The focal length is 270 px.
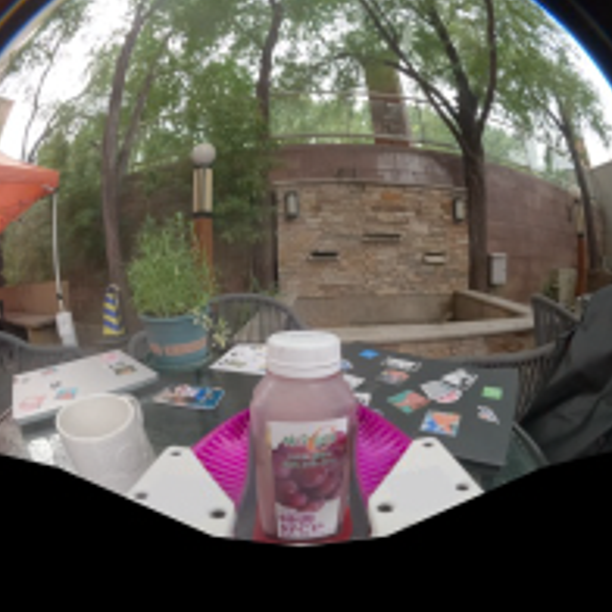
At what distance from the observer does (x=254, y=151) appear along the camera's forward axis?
2.503 m

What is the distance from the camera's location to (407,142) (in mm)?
2792

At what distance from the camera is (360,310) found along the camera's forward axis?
3188 millimetres

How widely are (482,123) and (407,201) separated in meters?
1.730

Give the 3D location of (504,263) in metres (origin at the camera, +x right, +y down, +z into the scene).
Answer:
(2.781, -0.564, 3.028)

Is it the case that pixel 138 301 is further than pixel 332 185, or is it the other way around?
pixel 332 185

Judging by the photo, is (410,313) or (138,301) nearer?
(138,301)

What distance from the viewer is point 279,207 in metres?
2.905

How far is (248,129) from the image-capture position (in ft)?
7.904

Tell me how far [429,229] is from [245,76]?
2897 millimetres

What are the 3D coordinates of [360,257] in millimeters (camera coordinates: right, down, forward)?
(631, -555, 3069)

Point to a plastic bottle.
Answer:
(304, 435)

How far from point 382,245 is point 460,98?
8.096 feet

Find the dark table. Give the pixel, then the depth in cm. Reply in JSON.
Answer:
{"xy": [419, 413], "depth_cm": 29.1}

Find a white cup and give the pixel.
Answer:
(101, 435)

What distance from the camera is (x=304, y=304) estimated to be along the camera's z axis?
314.8 centimetres

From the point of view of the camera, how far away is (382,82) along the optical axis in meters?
2.558

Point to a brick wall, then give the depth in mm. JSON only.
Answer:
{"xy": [373, 238], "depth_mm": 3029}

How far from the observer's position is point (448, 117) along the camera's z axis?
2567mm

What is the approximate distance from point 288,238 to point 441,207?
1.966 meters
